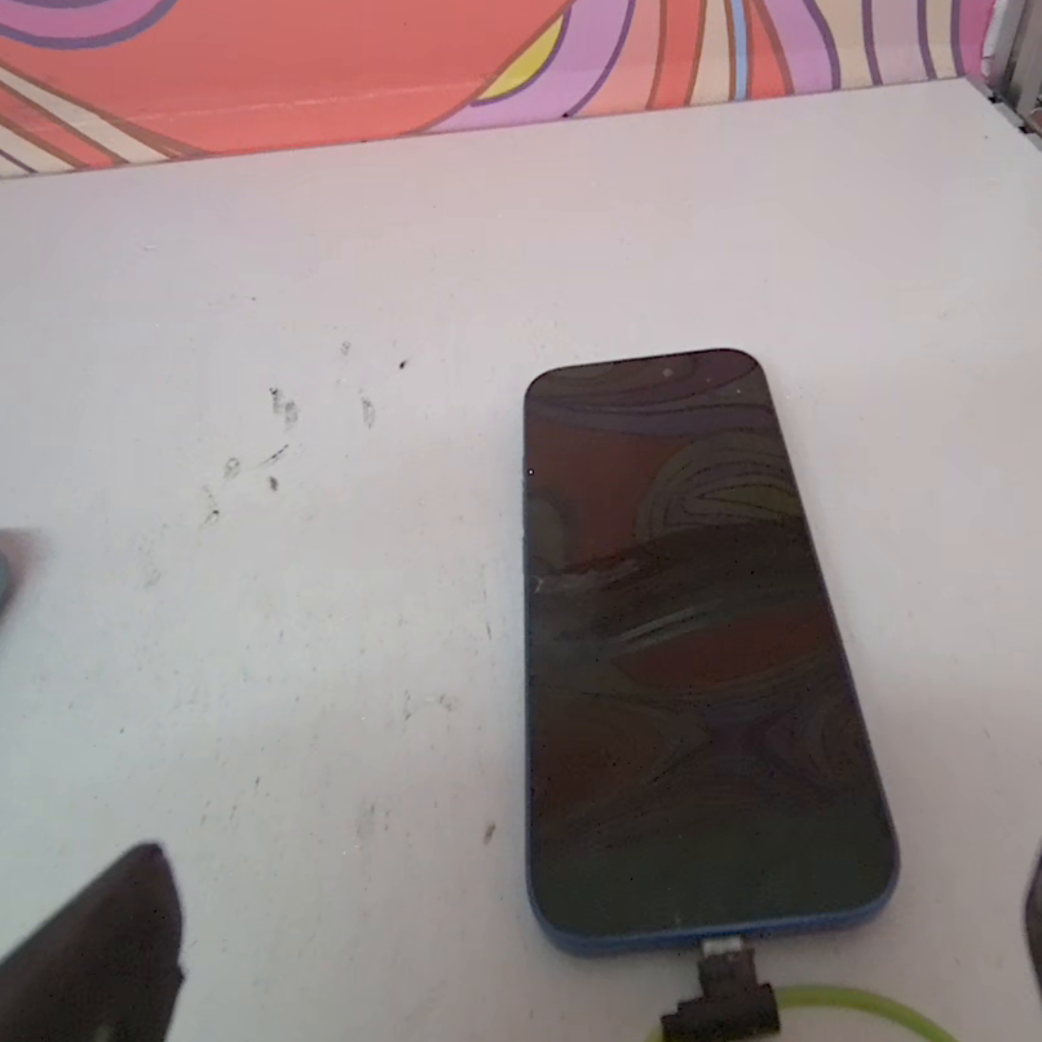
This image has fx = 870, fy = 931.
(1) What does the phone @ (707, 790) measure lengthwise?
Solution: Around 14.6 cm
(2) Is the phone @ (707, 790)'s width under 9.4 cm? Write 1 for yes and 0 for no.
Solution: 1
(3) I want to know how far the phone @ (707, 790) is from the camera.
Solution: Around 17.5 cm
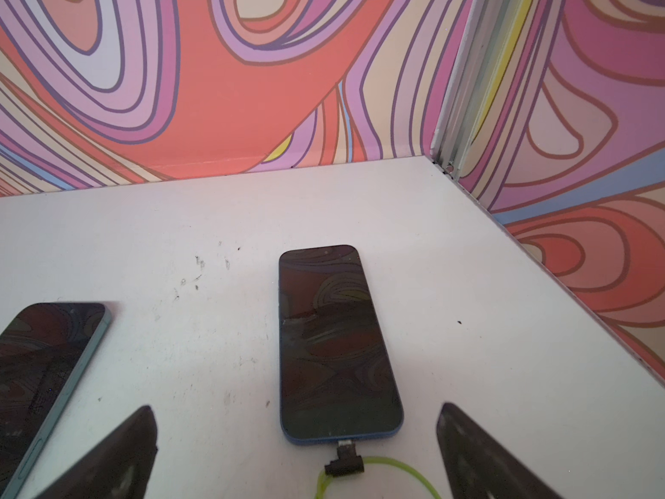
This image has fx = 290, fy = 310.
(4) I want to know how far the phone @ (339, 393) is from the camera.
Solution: Around 17.4 cm
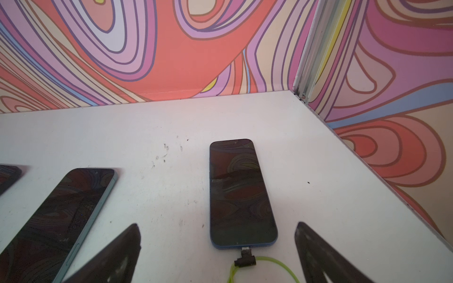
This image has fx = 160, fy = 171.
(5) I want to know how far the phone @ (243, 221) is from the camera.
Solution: Around 17.5 cm
